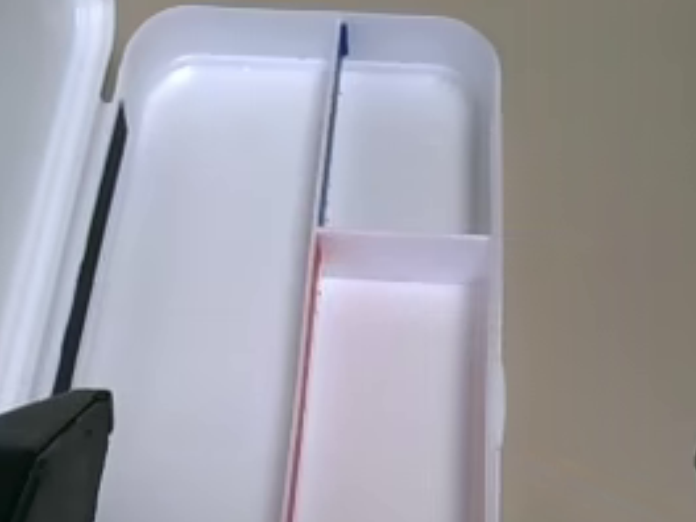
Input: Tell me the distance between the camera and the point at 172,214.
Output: 232 millimeters
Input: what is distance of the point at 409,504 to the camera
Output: 196 millimeters
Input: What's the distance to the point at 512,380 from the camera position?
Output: 214 millimeters
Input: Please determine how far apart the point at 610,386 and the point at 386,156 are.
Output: 74 millimeters
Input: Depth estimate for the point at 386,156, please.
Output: 245 millimeters
